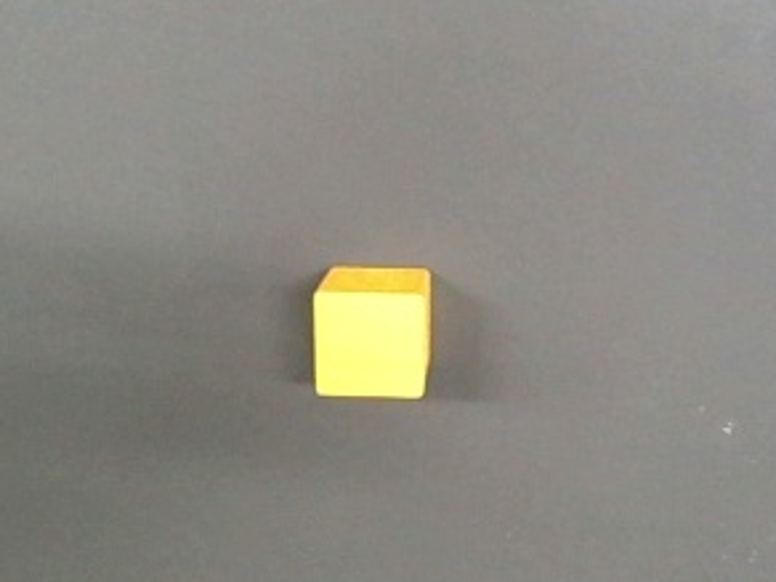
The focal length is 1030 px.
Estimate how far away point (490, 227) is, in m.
0.51
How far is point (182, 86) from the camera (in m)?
0.50
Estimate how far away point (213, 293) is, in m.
0.52
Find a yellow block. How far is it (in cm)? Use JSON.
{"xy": [368, 309], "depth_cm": 46.9}
